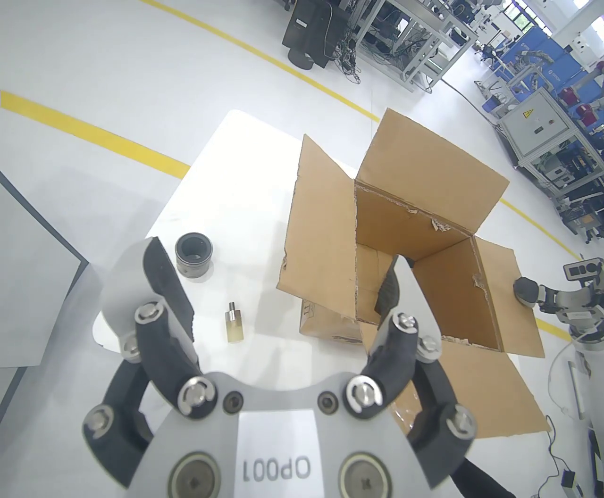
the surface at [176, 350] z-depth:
7.3 centimetres
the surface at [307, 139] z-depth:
31.0 centimetres
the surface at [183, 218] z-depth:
40.8 centimetres
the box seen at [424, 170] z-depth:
38.5 centimetres
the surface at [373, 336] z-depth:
25.3 centimetres
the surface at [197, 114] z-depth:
132.4 centimetres
